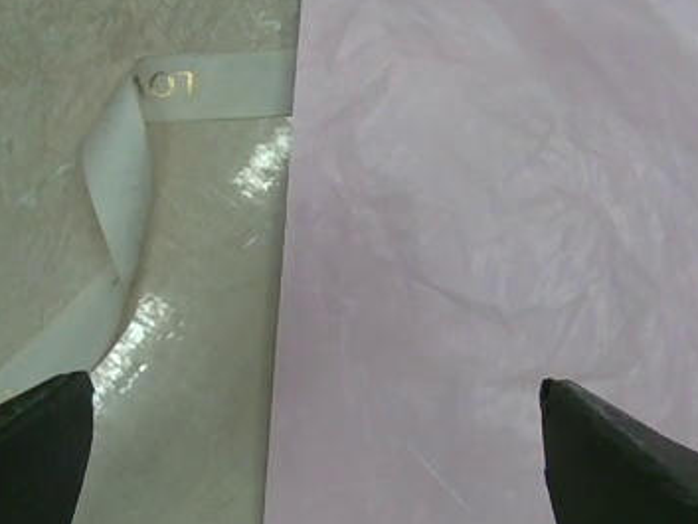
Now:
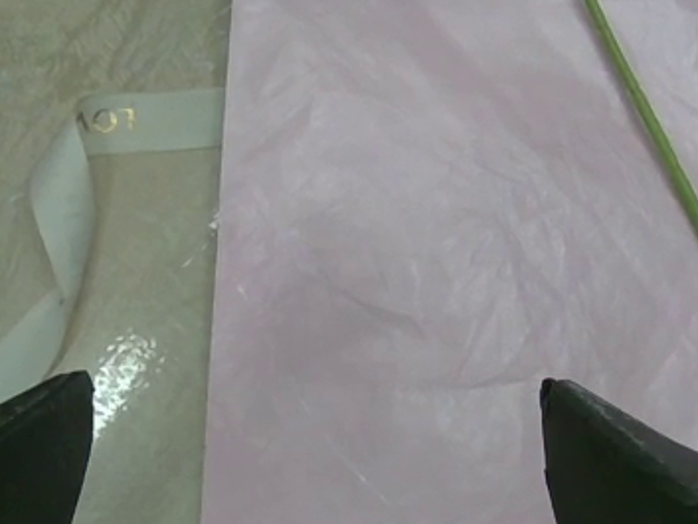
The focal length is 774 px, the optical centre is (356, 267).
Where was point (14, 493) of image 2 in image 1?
on the gripper
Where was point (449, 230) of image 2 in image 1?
[535, 211]
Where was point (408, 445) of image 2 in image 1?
[485, 442]
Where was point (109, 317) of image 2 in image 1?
[166, 299]
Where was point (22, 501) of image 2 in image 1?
on the gripper
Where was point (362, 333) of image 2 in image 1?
[439, 321]
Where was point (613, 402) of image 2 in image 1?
out of view
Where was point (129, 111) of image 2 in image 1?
[188, 75]
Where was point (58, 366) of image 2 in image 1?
[111, 352]
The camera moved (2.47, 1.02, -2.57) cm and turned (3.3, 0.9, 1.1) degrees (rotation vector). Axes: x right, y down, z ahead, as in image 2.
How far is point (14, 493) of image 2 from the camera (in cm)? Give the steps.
In image 1: it moves with the camera, so can't triangulate
Depth by eye ≈ 11.3 cm
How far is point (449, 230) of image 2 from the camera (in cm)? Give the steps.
In image 1: (535, 211)
Lens distortion: small
With the camera's turn undone = (535, 211) rotated by (-3.3, -0.9, -1.1) degrees = (521, 253)
Disparity in x = 521 - 449 = 72 px
Pixels from centre = 521 - 356 = 165 px
Depth = (focal length · move right - pixels from centre · move ahead) / disparity = (774 · 2.47 - 165 · (-2.57)) / 72 = (1911.78 - (-424.05)) / 72 = 2335.83 / 72 = 32.4 cm
